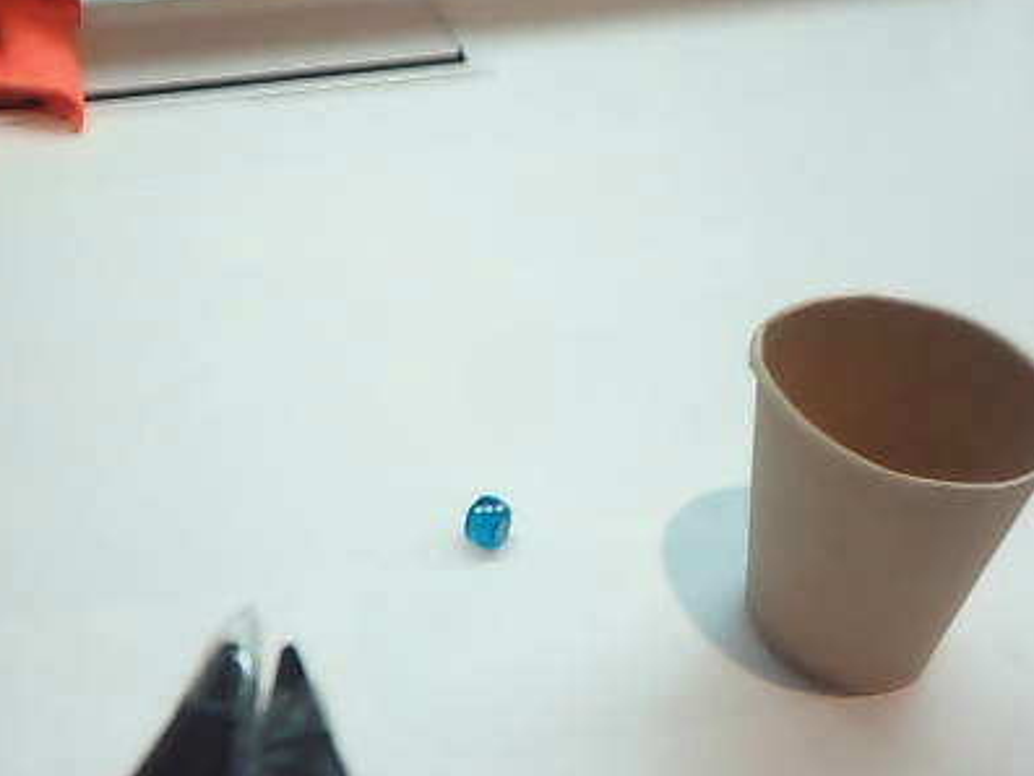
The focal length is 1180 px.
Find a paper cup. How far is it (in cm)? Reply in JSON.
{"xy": [894, 490], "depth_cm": 27.8}
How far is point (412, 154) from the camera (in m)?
0.587
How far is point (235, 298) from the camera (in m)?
0.491
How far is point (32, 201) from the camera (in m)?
0.554
